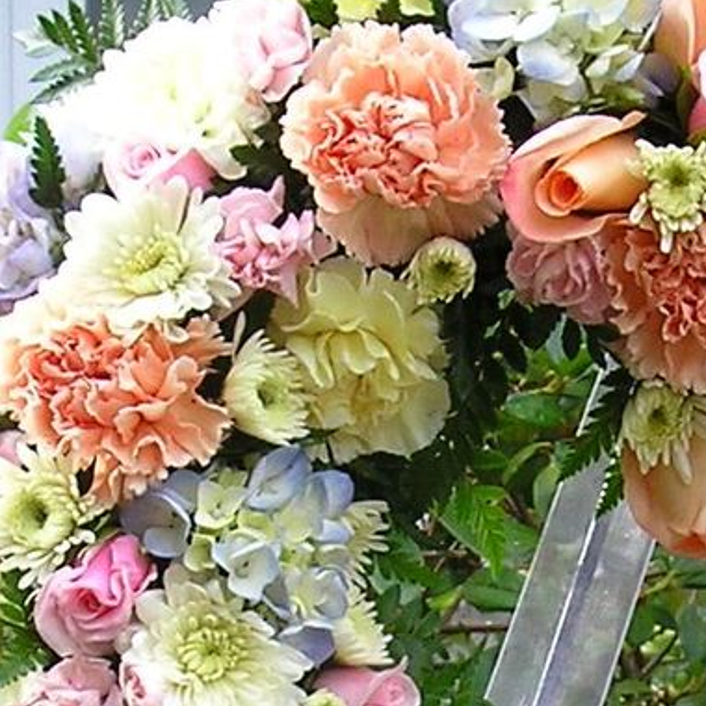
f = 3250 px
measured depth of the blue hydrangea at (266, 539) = 947 millimeters.
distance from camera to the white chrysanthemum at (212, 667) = 943 millimeters.
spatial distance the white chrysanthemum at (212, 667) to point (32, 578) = 58 millimeters.
